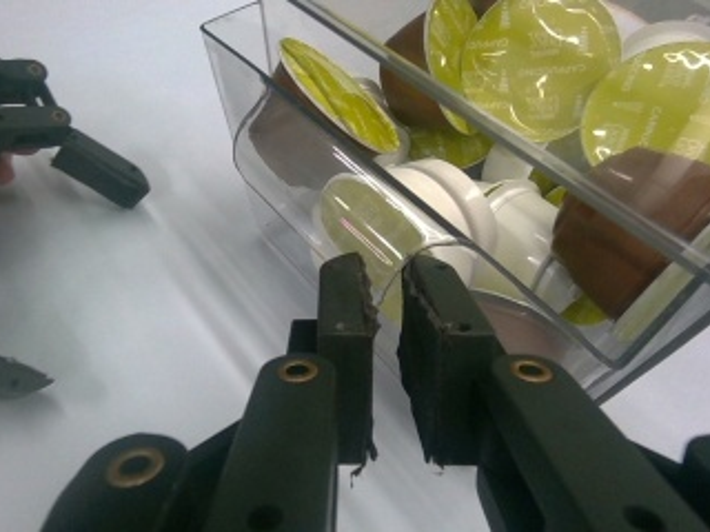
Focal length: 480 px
depth of the surface at (493,397) (mm): 70
depth of the surface at (32,249) (mm): 224
depth of the surface at (147,293) (mm): 211
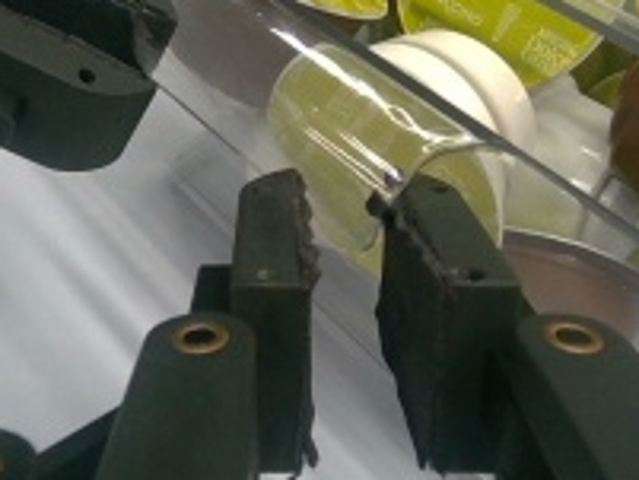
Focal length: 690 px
depth of the surface at (151,287) (mm): 200
depth of the surface at (462,392) (mm): 76
depth of the surface at (11,421) (mm): 178
